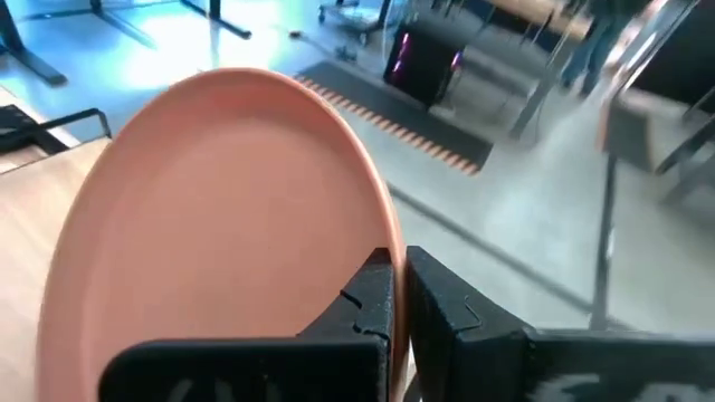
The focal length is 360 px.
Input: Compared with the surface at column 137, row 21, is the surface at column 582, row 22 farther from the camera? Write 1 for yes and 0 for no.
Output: 0
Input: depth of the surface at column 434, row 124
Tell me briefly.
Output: It's about 2.60 meters away.
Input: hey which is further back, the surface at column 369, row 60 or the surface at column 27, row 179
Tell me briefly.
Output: Probably the surface at column 369, row 60.
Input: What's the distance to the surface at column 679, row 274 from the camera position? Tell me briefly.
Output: I'd estimate 2.11 meters.
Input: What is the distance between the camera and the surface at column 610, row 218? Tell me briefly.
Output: About 2.34 meters.
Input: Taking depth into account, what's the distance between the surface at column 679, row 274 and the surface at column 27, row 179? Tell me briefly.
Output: It's about 2.83 meters.
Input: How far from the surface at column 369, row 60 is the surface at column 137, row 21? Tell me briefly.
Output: 1.76 meters
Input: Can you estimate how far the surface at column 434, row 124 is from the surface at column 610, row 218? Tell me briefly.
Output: Roughly 1.31 meters in a straight line.
